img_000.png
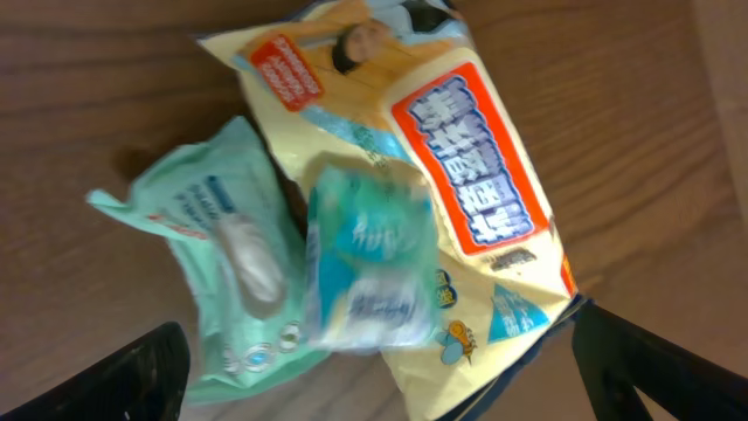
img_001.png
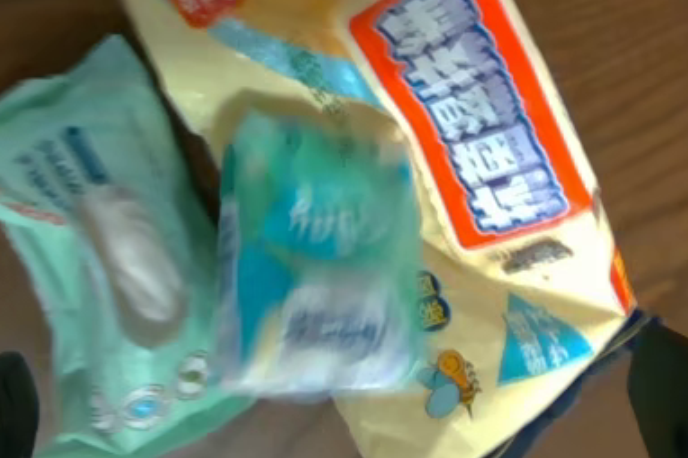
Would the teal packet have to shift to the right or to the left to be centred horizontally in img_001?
right

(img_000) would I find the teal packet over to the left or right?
left

